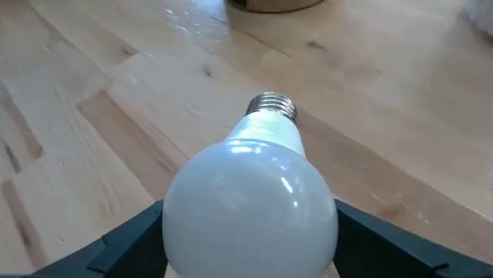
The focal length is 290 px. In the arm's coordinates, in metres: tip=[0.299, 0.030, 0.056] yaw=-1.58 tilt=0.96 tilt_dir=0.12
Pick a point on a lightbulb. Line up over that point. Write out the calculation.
Lightbulb: pixel (250, 223)
Going straight down, the gripper lands at: (250, 211)
Gap right in the picture: about 0.001 m
Gap up in the picture: about -0.015 m
Picture right, in the arm's axes = (cos(yaw), sin(yaw)) = (cos(-1.58), sin(-1.58)) = (-0.009, -1.000)
Picture up, in the arm's axes = (-sin(yaw), cos(yaw)) = (1.000, -0.009)
Move = gap right * picture right + gap up * picture up = 0.001 * (-0.009, -1.000) + (-0.015) * (1.000, -0.009) = (-0.015, -0.001) m
New position = tip + move = (0.299, 0.030) + (-0.015, -0.001) = (0.284, 0.029) m
Distance to move = sqrt((-0.015)^2 + (-0.001)^2) = 0.015 m
Already lined up (within 0.02 m)? 0.015 < 0.02, so yes
